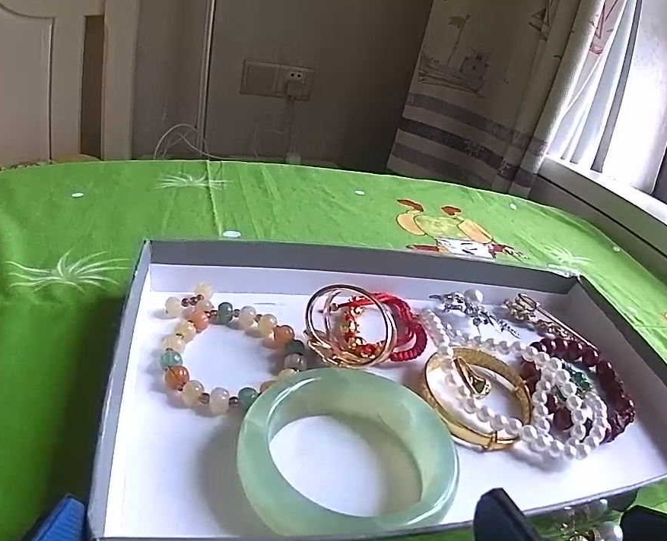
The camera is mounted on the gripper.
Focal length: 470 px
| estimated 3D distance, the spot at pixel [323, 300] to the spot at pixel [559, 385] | 135 mm |
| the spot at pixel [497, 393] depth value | 220 mm |
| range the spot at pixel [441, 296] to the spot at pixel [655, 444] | 156 mm |
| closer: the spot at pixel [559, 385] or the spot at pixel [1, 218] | the spot at pixel [559, 385] |
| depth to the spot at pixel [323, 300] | 263 mm |
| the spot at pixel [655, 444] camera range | 207 mm |
